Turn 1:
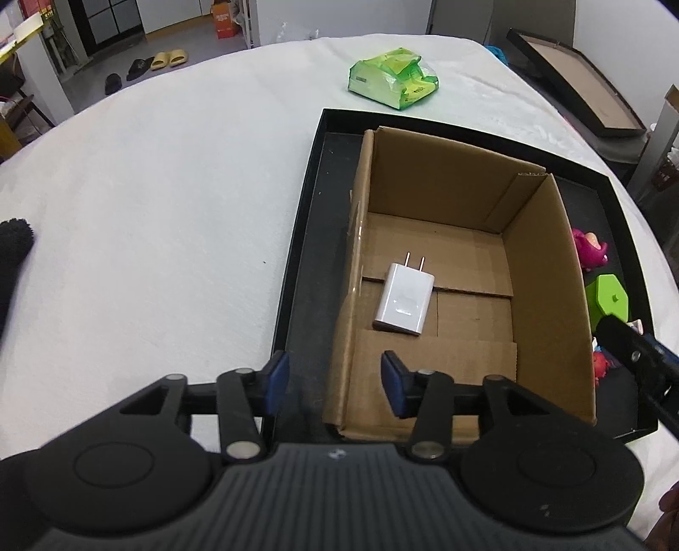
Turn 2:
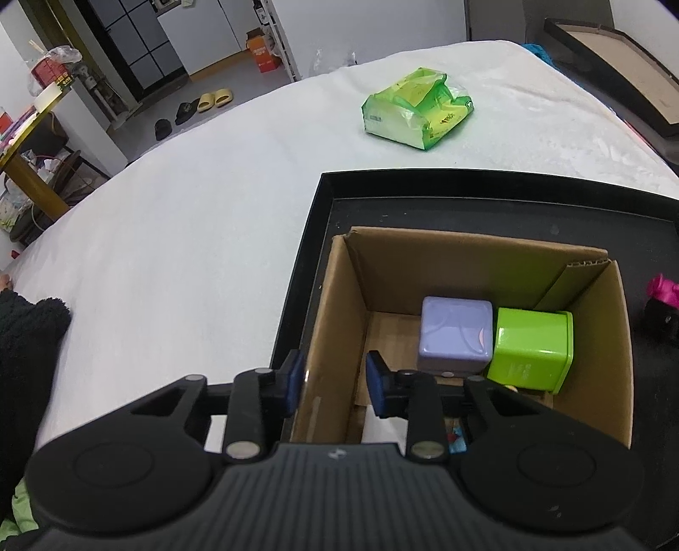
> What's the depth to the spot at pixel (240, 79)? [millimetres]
1622
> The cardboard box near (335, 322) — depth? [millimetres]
142
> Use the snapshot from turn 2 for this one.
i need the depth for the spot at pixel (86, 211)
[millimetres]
475
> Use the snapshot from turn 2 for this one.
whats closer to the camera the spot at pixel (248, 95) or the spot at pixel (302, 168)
spot at pixel (302, 168)
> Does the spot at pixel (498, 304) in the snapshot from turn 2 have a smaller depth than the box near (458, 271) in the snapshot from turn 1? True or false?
True.
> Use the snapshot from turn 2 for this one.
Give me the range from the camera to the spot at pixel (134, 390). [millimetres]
251
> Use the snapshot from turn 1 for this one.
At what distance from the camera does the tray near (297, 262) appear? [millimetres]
246
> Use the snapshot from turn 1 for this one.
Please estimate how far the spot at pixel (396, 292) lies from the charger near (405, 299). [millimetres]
8
